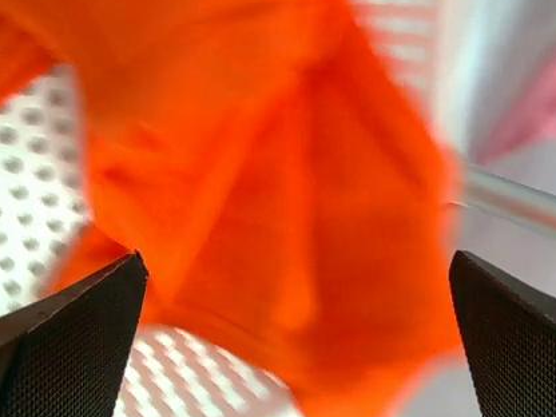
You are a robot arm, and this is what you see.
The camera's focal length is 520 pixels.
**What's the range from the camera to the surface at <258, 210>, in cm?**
24.1

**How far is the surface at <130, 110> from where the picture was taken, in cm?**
15.0

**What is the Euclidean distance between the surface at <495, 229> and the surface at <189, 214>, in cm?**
20.2

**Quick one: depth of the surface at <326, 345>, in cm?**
24.0

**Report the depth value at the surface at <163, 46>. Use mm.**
147

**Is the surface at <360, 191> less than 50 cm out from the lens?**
yes

